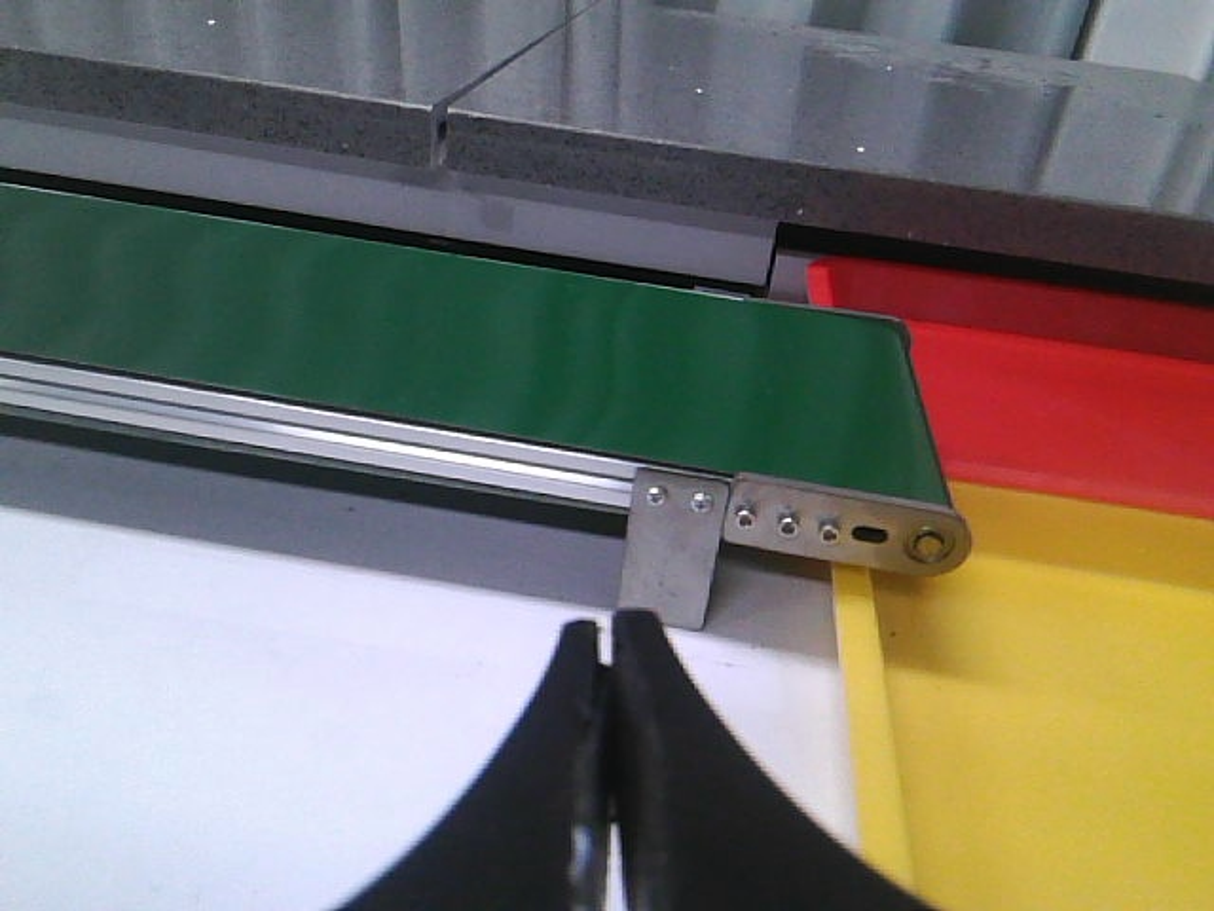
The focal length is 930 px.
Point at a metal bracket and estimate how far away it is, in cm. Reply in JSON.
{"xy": [676, 513], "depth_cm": 32.6}
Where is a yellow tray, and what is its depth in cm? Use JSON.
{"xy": [1030, 687], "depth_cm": 33.9}
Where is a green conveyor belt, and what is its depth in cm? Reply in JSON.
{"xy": [651, 374], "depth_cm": 37.5}
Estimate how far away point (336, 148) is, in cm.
60.8
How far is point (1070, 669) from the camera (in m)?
0.349
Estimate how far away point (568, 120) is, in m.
0.595
